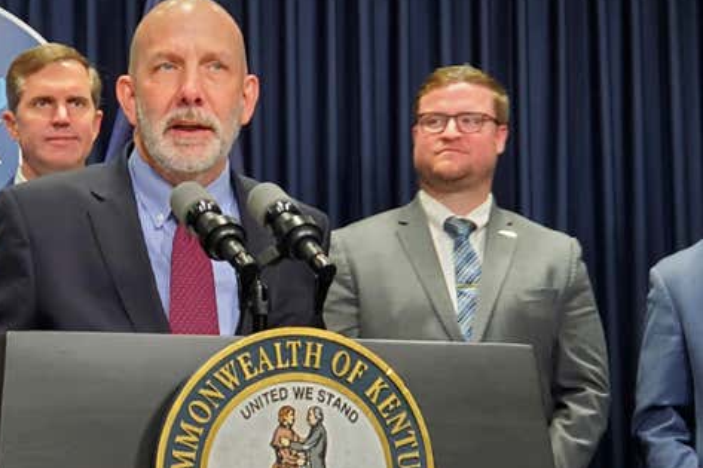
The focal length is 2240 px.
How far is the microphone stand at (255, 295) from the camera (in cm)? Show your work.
Opposite edges: (251, 265), (258, 332)
Real span across the view ≈ 7.2 cm
Apparent span = √((258 − 251)² + (332 − 265)²) = 67 px
Depth = focal length × real span / apparent span = 2240 × 7.2 / 67 = 240.7 cm
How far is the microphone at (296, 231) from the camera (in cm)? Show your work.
Opposite edges: (254, 186), (330, 281)
Real span across the view ≈ 13.4 cm
Apparent span = √((330 − 254)² + (281 − 186)²) = 122 px
Depth = focal length × real span / apparent span = 2240 × 13.4 / 122 = 246.0 cm
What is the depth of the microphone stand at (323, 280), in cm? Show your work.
Opposite edges: (316, 235), (317, 326)
Real span across the view ≈ 10.0 cm
Apparent span = √((317 − 316)² + (326 − 235)²) = 91 px
Depth = focal length × real span / apparent span = 2240 × 10.0 / 91 = 246.2 cm
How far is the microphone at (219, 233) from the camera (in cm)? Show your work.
Opposite edges: (175, 186), (256, 279)
Real span across the view ≈ 13.4 cm
Apparent span = √((256 − 175)² + (279 − 186)²) = 123 px
Depth = focal length × real span / apparent span = 2240 × 13.4 / 123 = 244.0 cm
